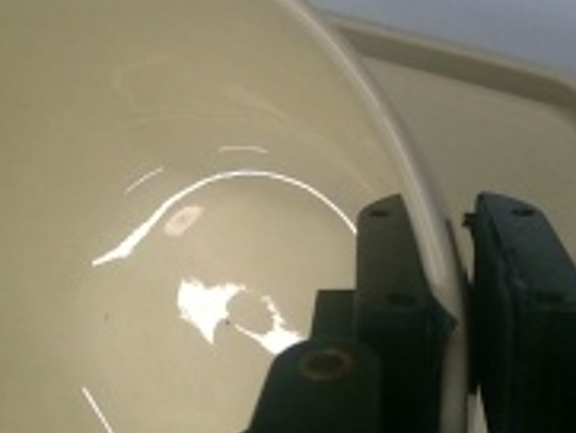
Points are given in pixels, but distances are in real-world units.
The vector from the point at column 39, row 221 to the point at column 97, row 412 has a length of 46mm.
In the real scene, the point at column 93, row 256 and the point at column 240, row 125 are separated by 50mm, point to point.
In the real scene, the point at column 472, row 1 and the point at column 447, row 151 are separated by 54mm, point to point.
